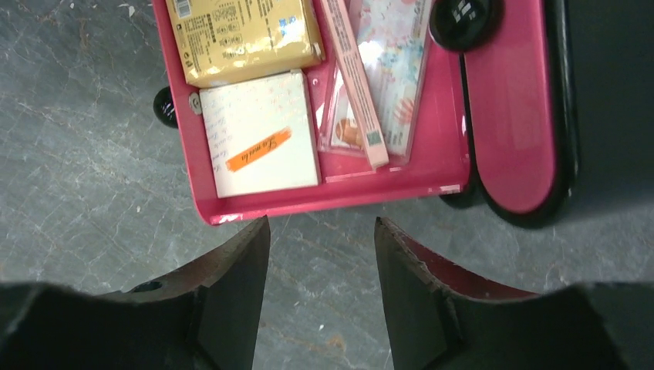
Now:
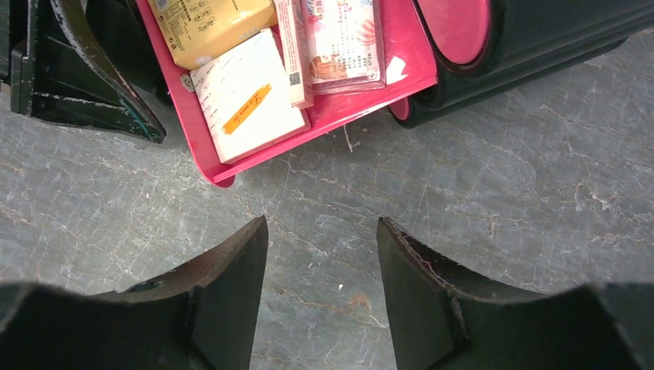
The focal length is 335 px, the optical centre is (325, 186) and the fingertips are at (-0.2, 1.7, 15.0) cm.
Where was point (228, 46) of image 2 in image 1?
[250, 76]
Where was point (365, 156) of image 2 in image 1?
[370, 208]
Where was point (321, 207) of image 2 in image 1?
[318, 251]
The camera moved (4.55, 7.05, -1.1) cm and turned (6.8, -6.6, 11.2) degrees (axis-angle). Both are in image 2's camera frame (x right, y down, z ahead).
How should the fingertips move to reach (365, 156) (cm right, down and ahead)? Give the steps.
Same point in image 1: (370, 208)
Lens distortion: small
With the camera's turn undone = (370, 208) rotated by (-6.8, 6.6, -11.2) degrees = (418, 236)
Parallax in y = 236 - 156 = 80 px
Pixels from centre = 236 - 186 = 50 px
Depth = (focal length * move down - pixels from centre * move ahead) / parallax = (335 * 7.05 - 50 * (-1.1)) / 80 = (2361.75 - (-55)) / 80 = 2416.75 / 80 = 30.2 cm
Right of the camera = (x - centre x) * depth / focal length = (365 - 325) * 30.2 / 335 = 3.6 cm
Down from the camera = (y - centre y) * depth / focal length = (156 - 186) * 30.2 / 335 = -2.7 cm
Offset = (right, down, depth) - fingertips = (3.6, -2.7, 30.2) - (-0.2, 1.7, 15.0) = (3.8, -4.4, 15.2) cm
Would closing now pinch that exact spot? no
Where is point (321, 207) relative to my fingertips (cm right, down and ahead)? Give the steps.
Same point in image 1: (318, 251)
Lens distortion: small
With the camera's turn undone = (318, 251) rotated by (-6.8, 6.6, -11.2) degrees = (374, 290)
Parallax in y = 290 - 207 = 83 px
Pixels from centre = 290 - 186 = 104 px
Depth = (focal length * move down - pixels from centre * move ahead) / parallax = (335 * 7.05 - 104 * (-1.1)) / 83 = (2361.75 - (-114.4)) / 83 = 2476.15 / 83 = 29.8 cm
Right of the camera = (x - centre x) * depth / focal length = (321 - 325) * 29.8 / 335 = -0.4 cm
Down from the camera = (y - centre y) * depth / focal length = (207 - 186) * 29.8 / 335 = 1.9 cm
Offset = (right, down, depth) - fingertips = (-0.4, 1.9, 29.8) - (-0.2, 1.7, 15.0) = (-0.2, 0.2, 14.8) cm
Would closing now pinch that exact spot? no
